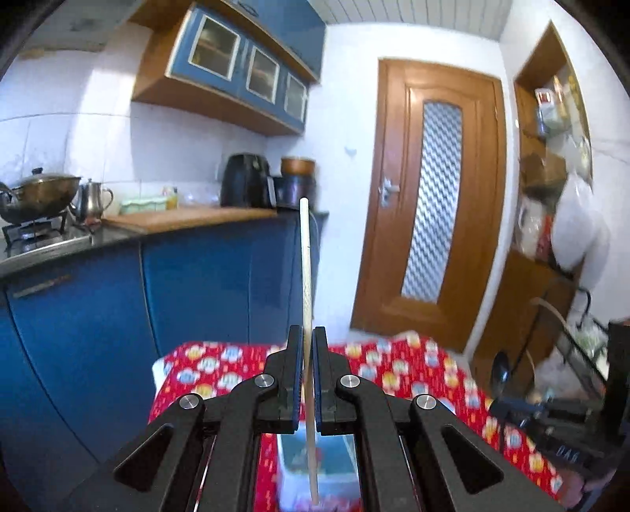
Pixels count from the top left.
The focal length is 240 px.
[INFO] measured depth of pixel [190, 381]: 33.8 cm
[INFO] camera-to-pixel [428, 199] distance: 129.9 cm
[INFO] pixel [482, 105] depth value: 97.4 cm
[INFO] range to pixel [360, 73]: 122.9 cm
